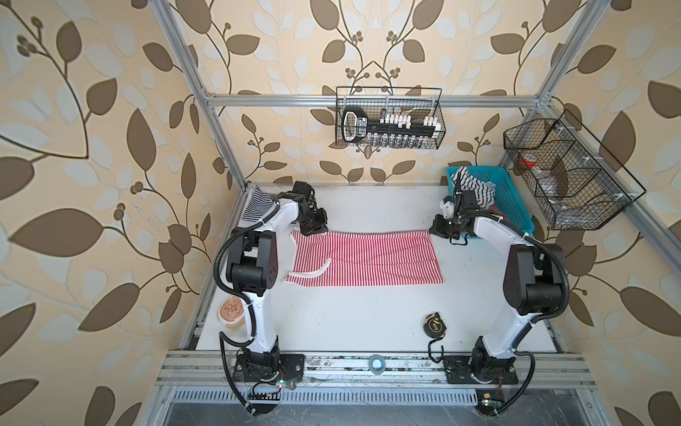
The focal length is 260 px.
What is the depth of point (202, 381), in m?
0.74
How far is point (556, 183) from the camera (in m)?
0.81
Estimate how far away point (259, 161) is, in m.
1.17
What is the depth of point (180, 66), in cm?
83.3
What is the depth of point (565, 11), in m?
0.75
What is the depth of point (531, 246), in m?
0.53
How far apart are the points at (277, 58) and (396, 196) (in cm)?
70.9
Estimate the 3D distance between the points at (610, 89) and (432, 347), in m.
0.87
